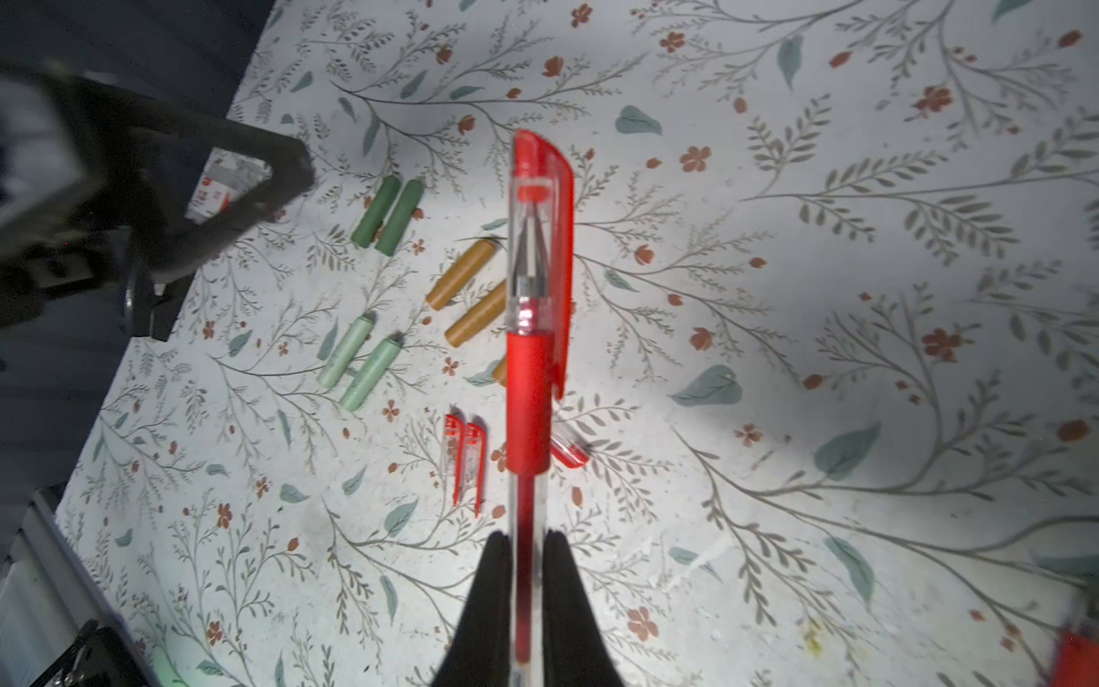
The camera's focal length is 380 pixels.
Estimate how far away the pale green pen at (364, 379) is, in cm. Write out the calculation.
Real span ~ 5.8 cm
Edge pixels: (344, 409), (393, 340)
Apparent span = sqrt((393 - 344)**2 + (409 - 340)**2) = 85 px
Distance = focal length * real span / apparent span = 380 * 5.8 / 85 = 25.9 cm
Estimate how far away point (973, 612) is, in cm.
14.9
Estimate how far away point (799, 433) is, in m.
0.181
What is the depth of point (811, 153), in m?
0.203
